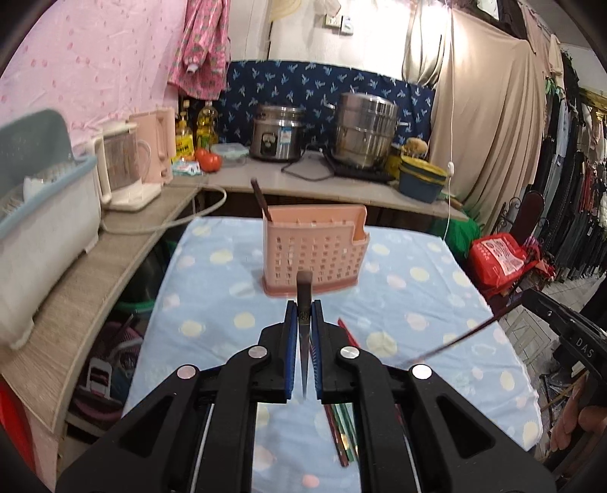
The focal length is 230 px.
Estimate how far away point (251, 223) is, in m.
0.61
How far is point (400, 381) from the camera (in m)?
0.06
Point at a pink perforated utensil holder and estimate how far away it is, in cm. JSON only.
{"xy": [325, 240], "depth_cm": 36.5}
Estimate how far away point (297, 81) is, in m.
1.00
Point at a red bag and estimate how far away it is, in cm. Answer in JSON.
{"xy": [496, 259], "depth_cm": 85.5}
